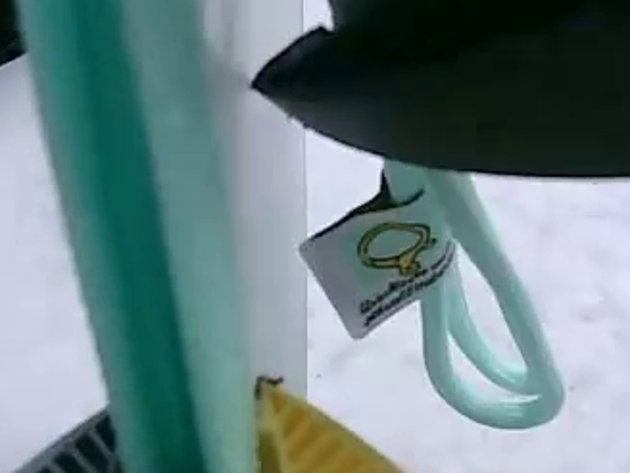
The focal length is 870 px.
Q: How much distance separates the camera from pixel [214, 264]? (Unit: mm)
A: Somewhere near 100 mm.
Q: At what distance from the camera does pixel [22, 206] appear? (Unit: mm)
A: 397 mm.
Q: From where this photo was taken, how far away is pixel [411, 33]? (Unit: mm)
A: Looks like 103 mm.
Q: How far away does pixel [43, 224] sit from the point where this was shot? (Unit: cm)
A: Approximately 38.6 cm.
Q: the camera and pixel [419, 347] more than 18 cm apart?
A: yes
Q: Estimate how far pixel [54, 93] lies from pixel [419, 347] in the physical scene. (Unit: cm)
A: Roughly 23.7 cm.
